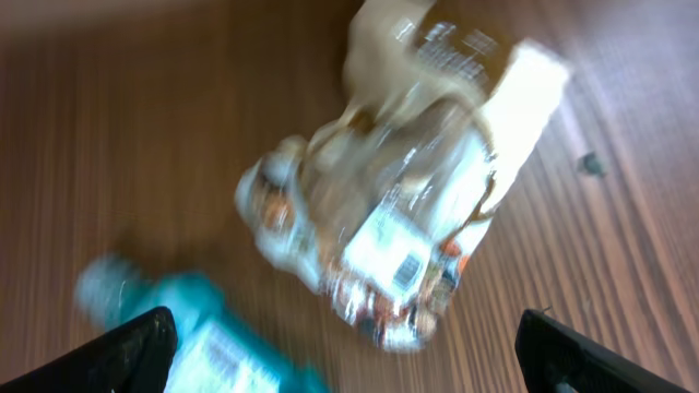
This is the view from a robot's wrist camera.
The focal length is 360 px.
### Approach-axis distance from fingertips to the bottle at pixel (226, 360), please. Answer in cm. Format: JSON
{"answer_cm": 6.9}

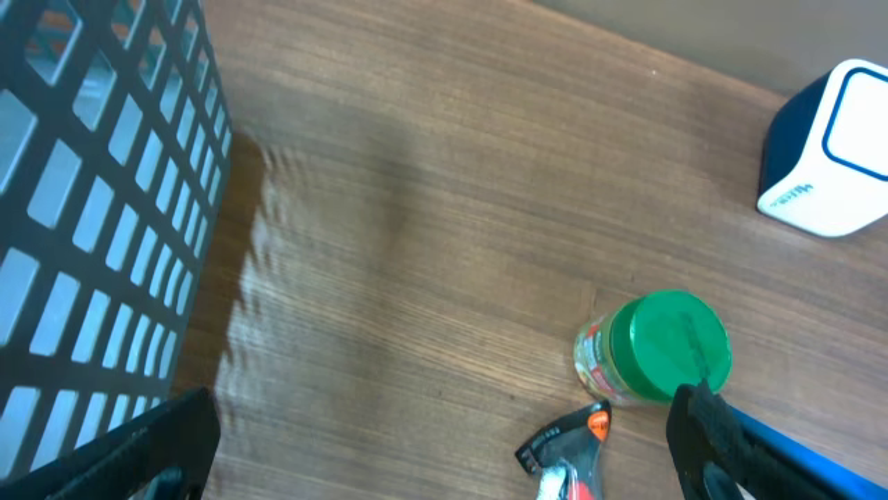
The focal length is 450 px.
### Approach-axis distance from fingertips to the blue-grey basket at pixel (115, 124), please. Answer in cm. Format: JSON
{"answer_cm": 10.0}

